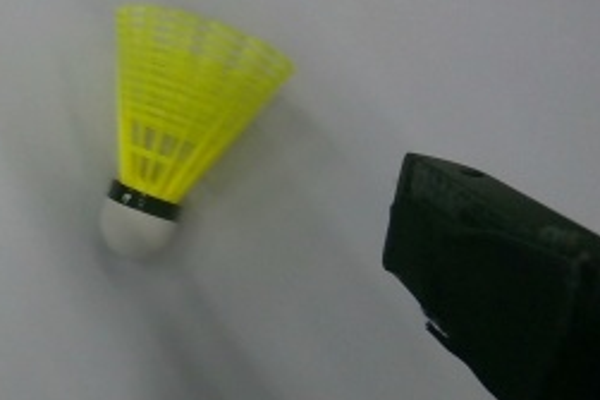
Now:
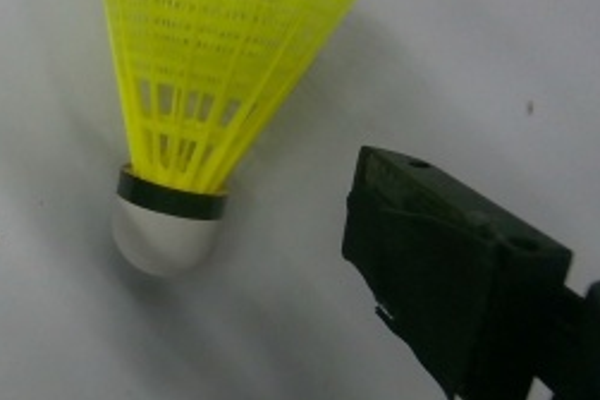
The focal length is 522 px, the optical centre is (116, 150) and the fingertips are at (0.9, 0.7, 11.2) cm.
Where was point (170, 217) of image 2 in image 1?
[144, 214]
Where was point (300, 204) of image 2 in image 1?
[235, 225]
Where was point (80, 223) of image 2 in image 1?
[73, 216]
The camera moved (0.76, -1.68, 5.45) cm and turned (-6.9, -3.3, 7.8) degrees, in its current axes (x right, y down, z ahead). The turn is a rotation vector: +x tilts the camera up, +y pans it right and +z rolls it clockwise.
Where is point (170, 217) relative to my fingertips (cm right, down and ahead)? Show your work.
Same point in image 1: (144, 214)
Lens distortion: small
Without the rotation = (144, 214) rotated by (6.9, 3.3, -7.8) degrees = (178, 145)
Shift in y = 145 - 217 = -72 px
Pixels from centre = 145 - 150 = -5 px
Depth = (focal length * move down - pixels from centre * move ahead) / shift = (522 * (-1.68) - (-5) * 5.45) / (-72) = (-876.96 - (-27.25)) / (-72) = -849.71 / (-72) = 11.8 cm
Right of the camera = (x - centre x) * depth / focal length = (170 - 116) * 11.8 / 522 = 1.2 cm
Down from the camera = (y - centre y) * depth / focal length = (217 - 150) * 11.8 / 522 = 1.5 cm
From the fingertips = (right, down, depth) - fingertips = (1.2, 1.5, 11.8) - (0.9, 0.7, 11.2) = (0.3, 0.8, 0.6) cm
Is that point where the fingertips would close? yes
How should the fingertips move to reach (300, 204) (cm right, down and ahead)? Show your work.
Same point in image 1: (235, 225)
Lens distortion: small
Without the rotation = (235, 225) rotated by (6.9, 3.3, -7.8) degrees = (271, 144)
Shift in y = 144 - 204 = -60 px
Pixels from centre = 144 - 150 = -6 px
Depth = (focal length * move down - pixels from centre * move ahead) / shift = (522 * (-1.68) - (-6) * 5.45) / (-60) = (-876.96 - (-32.7)) / (-60) = -844.26 / (-60) = 14.1 cm
Right of the camera = (x - centre x) * depth / focal length = (300 - 116) * 14.1 / 522 = 5.0 cm
Down from the camera = (y - centre y) * depth / focal length = (204 - 150) * 14.1 / 522 = 1.5 cm
From the fingertips = (right, down, depth) - fingertips = (5.0, 1.5, 14.1) - (0.9, 0.7, 11.2) = (4.1, 0.8, 2.9) cm
Is that point where the fingertips would close? no
